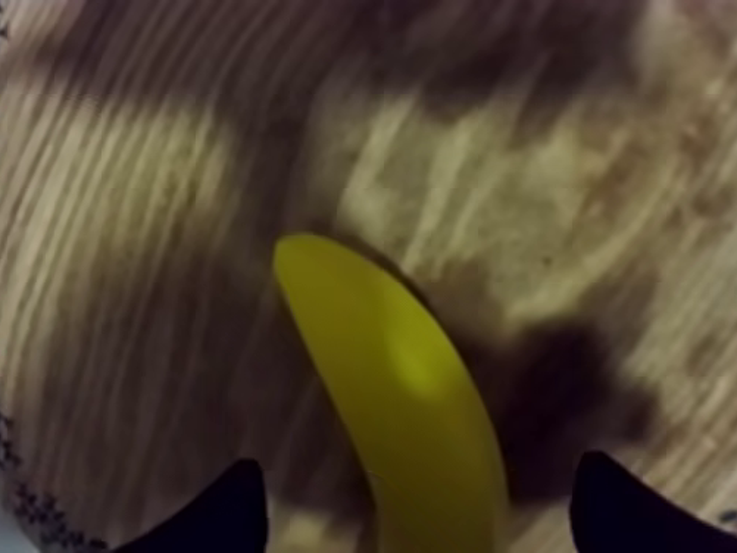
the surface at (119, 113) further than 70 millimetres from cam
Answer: yes
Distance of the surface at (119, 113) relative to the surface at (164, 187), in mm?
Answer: 24 millimetres
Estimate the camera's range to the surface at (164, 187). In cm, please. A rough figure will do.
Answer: 14 centimetres
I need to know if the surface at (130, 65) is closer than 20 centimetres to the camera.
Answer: yes
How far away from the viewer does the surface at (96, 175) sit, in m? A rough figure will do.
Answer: 0.14 metres
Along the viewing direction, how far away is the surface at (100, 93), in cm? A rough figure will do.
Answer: 14 centimetres
